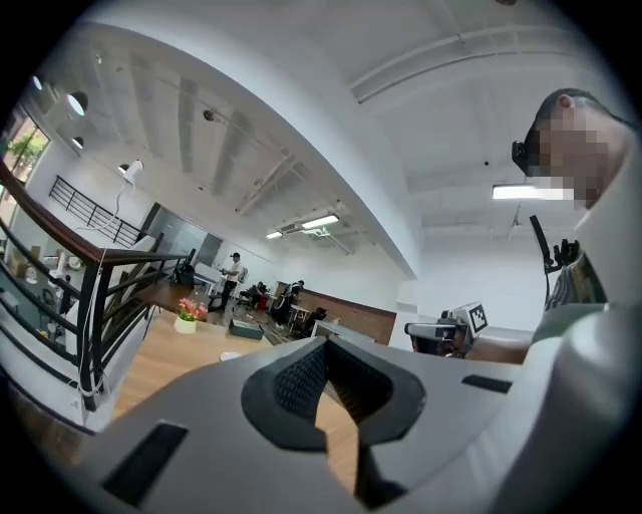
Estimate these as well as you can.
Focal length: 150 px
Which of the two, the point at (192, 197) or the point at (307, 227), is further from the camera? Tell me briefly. That would be the point at (192, 197).
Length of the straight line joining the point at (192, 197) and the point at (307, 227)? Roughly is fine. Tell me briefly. I'd say 17 feet.
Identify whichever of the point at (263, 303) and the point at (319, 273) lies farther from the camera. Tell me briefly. The point at (263, 303) is farther.
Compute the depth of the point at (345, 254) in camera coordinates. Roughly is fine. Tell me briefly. 15 feet from the camera.
